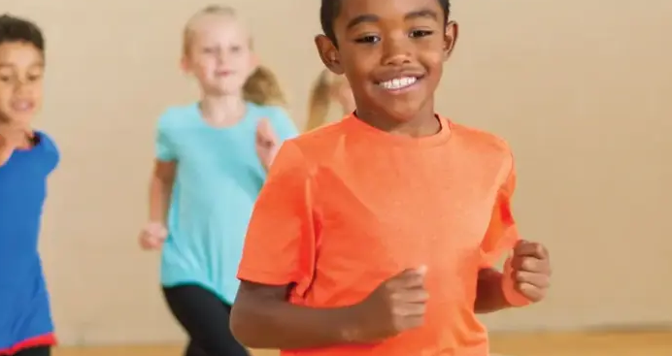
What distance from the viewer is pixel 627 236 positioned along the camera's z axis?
21.9ft

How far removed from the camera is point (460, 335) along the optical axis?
181cm

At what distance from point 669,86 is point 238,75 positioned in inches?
133

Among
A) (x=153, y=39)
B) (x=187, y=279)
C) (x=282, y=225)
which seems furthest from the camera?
(x=153, y=39)

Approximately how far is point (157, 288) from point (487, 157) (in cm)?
457

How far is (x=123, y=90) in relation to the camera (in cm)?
616

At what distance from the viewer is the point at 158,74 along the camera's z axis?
6188 mm

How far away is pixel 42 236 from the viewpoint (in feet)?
20.2

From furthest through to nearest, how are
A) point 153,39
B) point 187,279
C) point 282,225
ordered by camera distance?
point 153,39
point 187,279
point 282,225

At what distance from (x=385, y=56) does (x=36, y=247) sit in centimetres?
155

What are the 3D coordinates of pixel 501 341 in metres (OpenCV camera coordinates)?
(0.85, 0.84, 6.34)

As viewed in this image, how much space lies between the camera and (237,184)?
3818 mm

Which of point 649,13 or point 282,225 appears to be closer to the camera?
point 282,225

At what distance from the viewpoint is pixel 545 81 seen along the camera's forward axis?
21.3ft

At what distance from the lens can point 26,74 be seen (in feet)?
10.1

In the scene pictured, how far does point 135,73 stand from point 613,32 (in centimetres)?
254

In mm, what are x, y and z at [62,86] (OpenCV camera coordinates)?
(-1373, -458, 6125)

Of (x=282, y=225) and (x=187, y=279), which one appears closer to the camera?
(x=282, y=225)

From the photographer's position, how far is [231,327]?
183 cm

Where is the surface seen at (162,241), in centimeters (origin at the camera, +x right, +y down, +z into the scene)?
(-53, 19, 376)

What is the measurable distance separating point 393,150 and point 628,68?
5018 millimetres

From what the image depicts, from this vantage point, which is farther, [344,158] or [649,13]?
[649,13]

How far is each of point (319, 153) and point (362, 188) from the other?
3.2 inches
